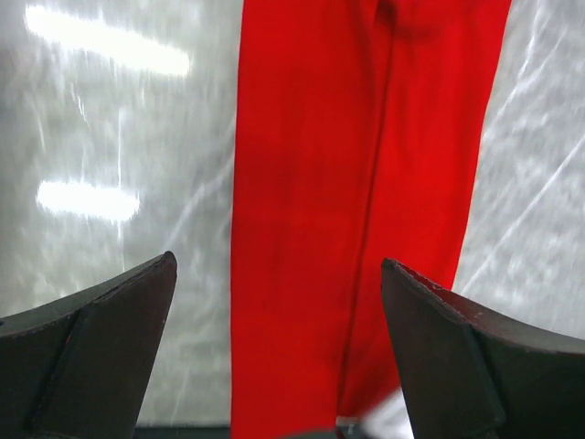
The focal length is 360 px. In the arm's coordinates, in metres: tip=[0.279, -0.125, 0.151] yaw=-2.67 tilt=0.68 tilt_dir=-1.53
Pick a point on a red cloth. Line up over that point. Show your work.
Red cloth: at (364, 93)
Spot straight below the gripper: (226, 197)
Gap right in the picture: about 0.107 m
Gap up in the picture: about 0.079 m
Picture right, in the arm's axes = (cos(yaw), sin(yaw)) = (cos(-2.67), sin(-2.67)) = (-0.891, -0.454)
Picture up, in the arm's axes = (-sin(yaw), cos(yaw)) = (0.454, -0.891)
Move = gap right * picture right + gap up * picture up = 0.107 * (-0.891, -0.454) + 0.079 * (0.454, -0.891) = (-0.059, -0.119) m
Target = tip + move = (0.279, -0.125) + (-0.059, -0.119) = (0.220, -0.244) m
Distance to move = sqrt((-0.059)^2 + (-0.119)^2) = 0.133 m
Lined up to begin with (within 0.02 m)? 0.133 >= 0.02, so no
